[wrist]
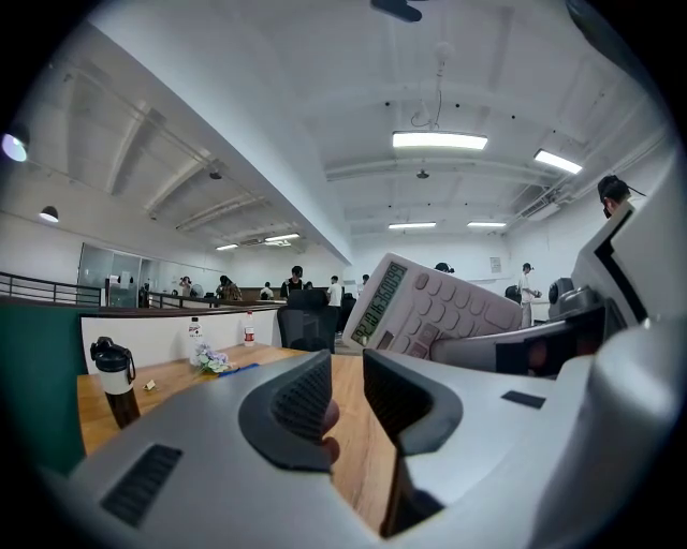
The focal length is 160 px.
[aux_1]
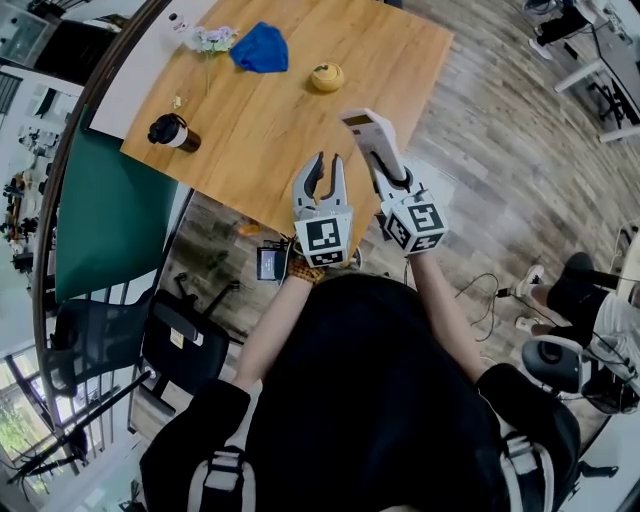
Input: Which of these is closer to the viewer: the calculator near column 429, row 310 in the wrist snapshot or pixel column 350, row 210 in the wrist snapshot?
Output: the calculator near column 429, row 310 in the wrist snapshot
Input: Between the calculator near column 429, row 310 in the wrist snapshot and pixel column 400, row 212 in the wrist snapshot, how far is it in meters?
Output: 4.46 metres
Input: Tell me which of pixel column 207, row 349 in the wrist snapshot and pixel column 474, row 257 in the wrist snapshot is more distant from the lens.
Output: pixel column 474, row 257 in the wrist snapshot
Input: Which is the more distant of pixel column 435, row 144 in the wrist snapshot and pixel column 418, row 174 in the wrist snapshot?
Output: pixel column 418, row 174 in the wrist snapshot
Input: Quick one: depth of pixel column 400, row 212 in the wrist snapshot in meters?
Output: 4.01 metres
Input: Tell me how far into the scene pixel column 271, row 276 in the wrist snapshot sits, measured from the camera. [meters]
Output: 4.98 metres
